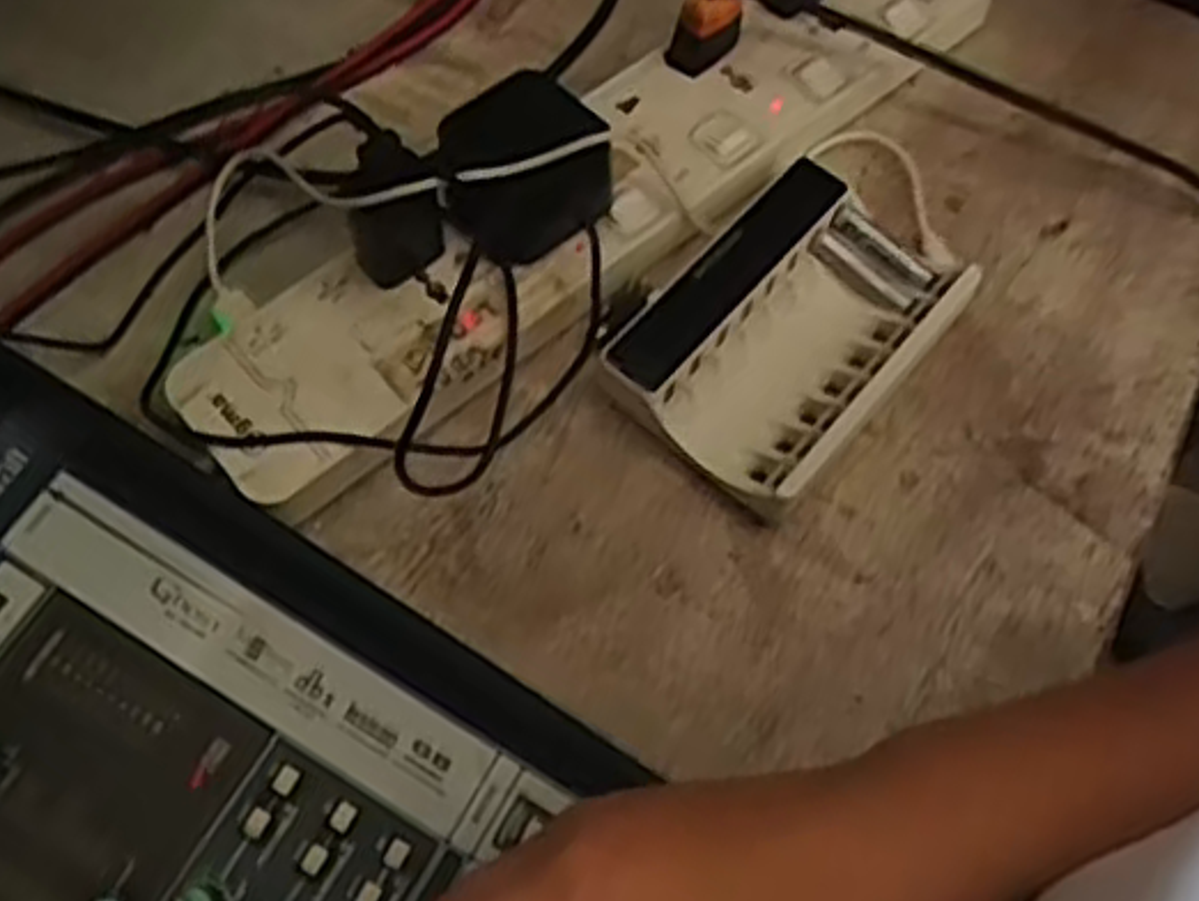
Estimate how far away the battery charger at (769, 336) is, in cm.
47.5
